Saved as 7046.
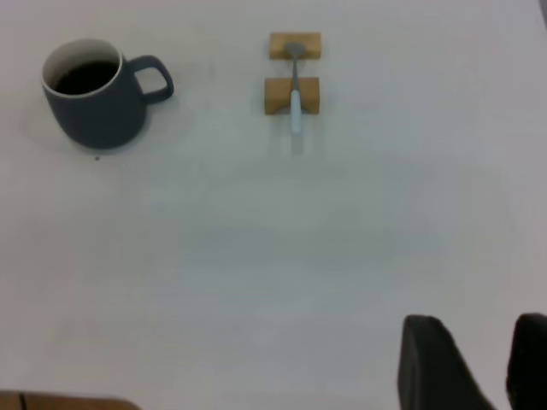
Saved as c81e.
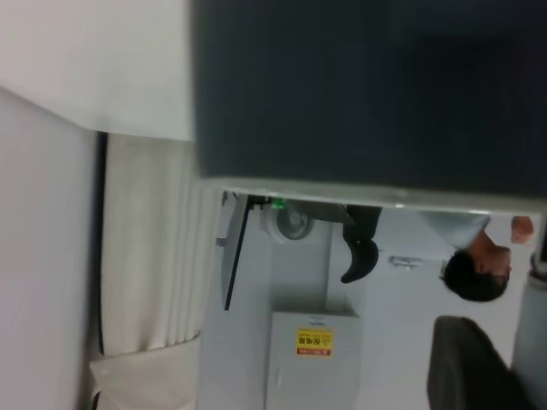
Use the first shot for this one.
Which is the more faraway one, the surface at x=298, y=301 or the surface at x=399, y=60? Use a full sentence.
Checking the surface at x=298, y=301 against the surface at x=399, y=60, the farther from the camera turns out to be the surface at x=399, y=60.
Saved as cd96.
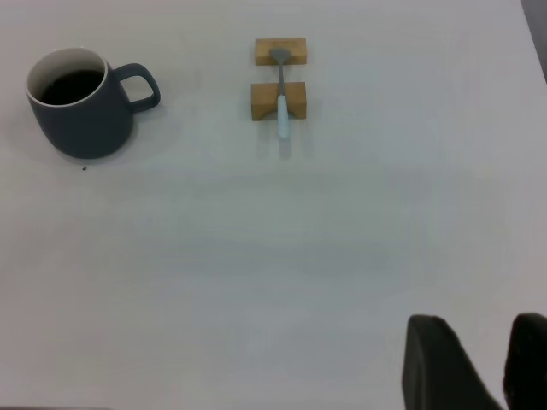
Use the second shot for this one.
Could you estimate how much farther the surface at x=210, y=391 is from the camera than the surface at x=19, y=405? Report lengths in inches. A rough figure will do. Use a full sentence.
The depth of the surface at x=210, y=391 minus the depth of the surface at x=19, y=405 comes out to 94 inches.
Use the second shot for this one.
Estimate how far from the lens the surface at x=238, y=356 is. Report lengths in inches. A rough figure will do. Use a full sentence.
The range from the camera to the surface at x=238, y=356 is 119 inches.
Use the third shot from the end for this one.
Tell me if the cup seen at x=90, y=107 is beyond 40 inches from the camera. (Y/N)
N
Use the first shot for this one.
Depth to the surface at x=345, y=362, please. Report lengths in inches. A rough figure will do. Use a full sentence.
The surface at x=345, y=362 appears at a camera distance of 18 inches.
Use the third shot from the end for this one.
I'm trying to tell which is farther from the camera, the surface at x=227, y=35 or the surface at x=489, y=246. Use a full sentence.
Between the surface at x=489, y=246 and the surface at x=227, y=35, the one that lies farther from the camera is the surface at x=227, y=35.
